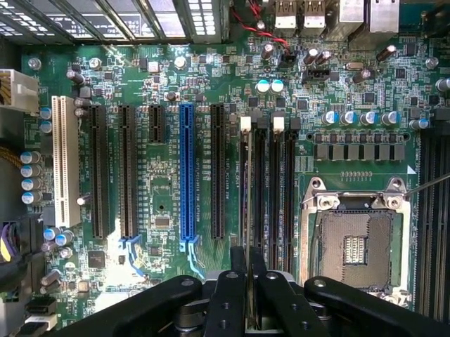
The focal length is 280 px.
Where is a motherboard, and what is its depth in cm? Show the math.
Pixel: (185, 154)
Edge pixels: (38, 185), (419, 166)
Apparent size = √((419 - 38)² + (185 - 166)²) = 381 px
Physical size ≈ 26.5 cm
Distance from the camera = focal length · physical size / apparent size = 280 · 26.5 / 381 = 19.5 cm
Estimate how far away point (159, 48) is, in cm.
18.8
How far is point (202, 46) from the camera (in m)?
0.187
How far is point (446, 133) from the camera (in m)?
0.177
